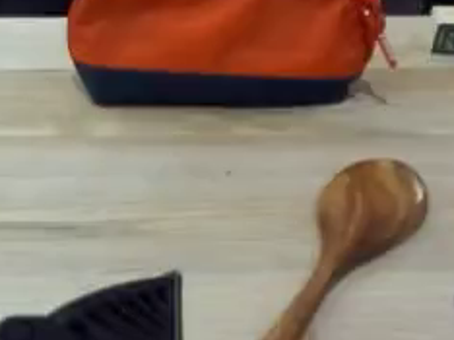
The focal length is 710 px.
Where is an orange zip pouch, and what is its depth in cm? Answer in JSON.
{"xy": [224, 26], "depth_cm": 52.4}
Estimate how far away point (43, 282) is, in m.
0.43
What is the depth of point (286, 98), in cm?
55.2
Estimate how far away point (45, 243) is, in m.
0.45
